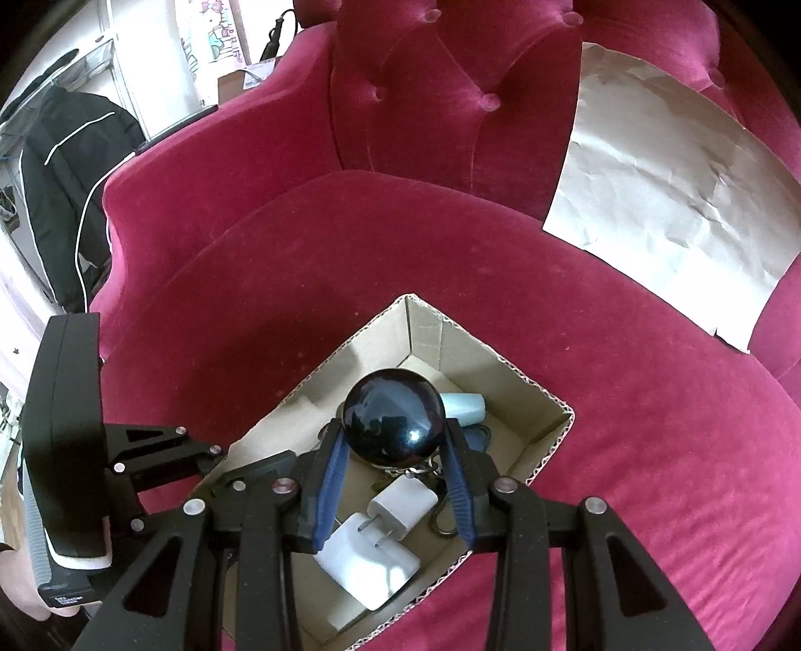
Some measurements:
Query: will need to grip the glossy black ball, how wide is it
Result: 3.5 centimetres
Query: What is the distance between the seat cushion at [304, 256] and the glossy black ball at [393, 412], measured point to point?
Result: 27.9 centimetres
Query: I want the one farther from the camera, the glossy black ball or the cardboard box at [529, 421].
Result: the cardboard box
